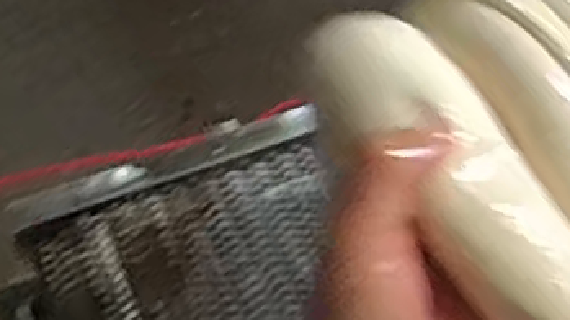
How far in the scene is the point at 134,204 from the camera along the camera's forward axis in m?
0.688

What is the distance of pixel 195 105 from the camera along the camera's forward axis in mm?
1922

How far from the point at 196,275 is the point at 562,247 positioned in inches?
14.92

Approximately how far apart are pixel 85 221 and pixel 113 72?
1.219 meters

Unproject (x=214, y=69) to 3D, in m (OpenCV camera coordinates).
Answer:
(-0.149, -0.193, 1.961)

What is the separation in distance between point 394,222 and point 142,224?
401mm

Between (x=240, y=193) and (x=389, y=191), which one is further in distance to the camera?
(x=240, y=193)

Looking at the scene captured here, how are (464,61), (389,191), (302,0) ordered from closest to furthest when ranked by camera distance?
(389,191), (464,61), (302,0)

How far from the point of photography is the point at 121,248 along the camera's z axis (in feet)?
2.182

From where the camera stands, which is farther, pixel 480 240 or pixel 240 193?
pixel 240 193

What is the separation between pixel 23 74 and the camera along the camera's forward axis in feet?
5.912

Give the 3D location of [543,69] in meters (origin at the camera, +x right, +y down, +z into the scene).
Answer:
(0.092, -0.032, 0.322)

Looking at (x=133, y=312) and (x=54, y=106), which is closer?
(x=133, y=312)

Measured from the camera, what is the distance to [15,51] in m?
1.795

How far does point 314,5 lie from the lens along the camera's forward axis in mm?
2019

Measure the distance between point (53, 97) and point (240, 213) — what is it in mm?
1228

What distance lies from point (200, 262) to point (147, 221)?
53 millimetres

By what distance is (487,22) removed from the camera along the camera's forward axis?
1.094 ft

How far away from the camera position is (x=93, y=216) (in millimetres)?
682

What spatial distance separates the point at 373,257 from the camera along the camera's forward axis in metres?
0.303

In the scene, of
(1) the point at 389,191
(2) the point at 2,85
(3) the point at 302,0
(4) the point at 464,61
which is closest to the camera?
(1) the point at 389,191

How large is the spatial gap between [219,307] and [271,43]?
1407mm

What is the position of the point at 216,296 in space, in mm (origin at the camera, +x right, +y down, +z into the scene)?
(-47, 94, 646)
